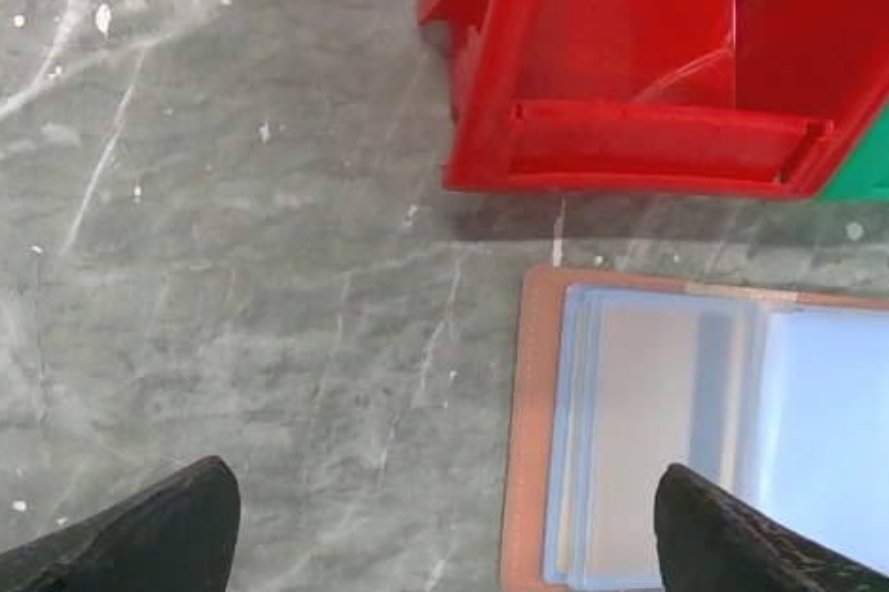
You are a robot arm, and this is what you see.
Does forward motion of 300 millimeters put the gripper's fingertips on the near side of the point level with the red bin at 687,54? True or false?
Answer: false
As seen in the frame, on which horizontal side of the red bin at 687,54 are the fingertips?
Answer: left
